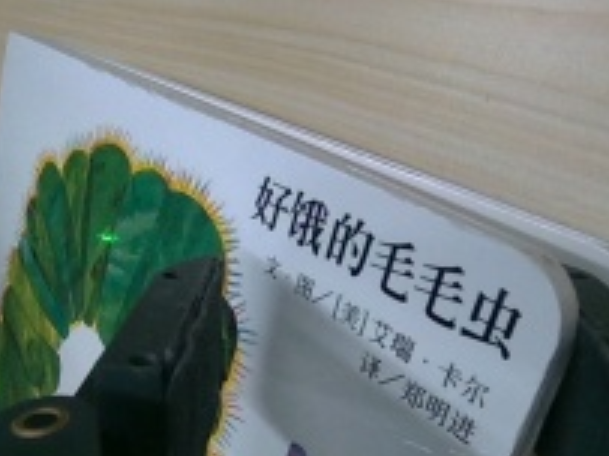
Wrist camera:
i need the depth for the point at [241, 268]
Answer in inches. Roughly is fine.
5 in from the camera.

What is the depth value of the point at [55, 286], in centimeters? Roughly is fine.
It's roughly 17 cm from the lens.

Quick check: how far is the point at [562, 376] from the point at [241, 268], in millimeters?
Around 59 mm.

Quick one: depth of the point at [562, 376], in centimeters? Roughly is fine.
Looks like 8 cm.

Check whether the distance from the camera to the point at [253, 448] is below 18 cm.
Yes.

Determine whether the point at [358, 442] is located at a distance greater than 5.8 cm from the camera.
Yes.

